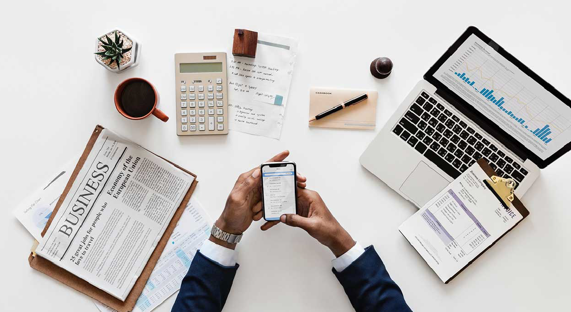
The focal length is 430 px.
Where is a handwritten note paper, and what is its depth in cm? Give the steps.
Location: (261, 87)
Edge pixels: (248, 132), (275, 36)
Span in the image = √((275 - 248)² + (132 - 36)²) = 100 px
Physical span ≈ 20.6 cm
Depth = focal length × physical span / span in the image = 430 × 20.6 / 100 = 88.6 cm
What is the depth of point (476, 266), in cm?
88.1
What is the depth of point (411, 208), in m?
0.887
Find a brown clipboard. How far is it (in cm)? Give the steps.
Location: (514, 205)
Edge pixels: (446, 283), (497, 174)
Span in the image = √((497 - 446)² + (283 - 174)²) = 120 px
Physical span ≈ 23.4 cm
Depth = focal length × physical span / span in the image = 430 × 23.4 / 120 = 83.8 cm
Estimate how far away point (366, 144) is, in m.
0.892
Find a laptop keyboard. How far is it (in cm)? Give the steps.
Location: (452, 140)
Edge pixels: (403, 116), (523, 177)
Span in the image = √((523 - 403)² + (177 - 116)²) = 135 px
Physical span ≈ 26.7 cm
Depth = focal length × physical span / span in the image = 430 × 26.7 / 135 = 85.0 cm
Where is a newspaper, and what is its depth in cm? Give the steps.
Location: (114, 214)
Edge pixels: (79, 276), (149, 153)
Span in the image = √((149 - 79)² + (276 - 153)²) = 142 px
Physical span ≈ 28.9 cm
Depth = focal length × physical span / span in the image = 430 × 28.9 / 142 = 87.5 cm
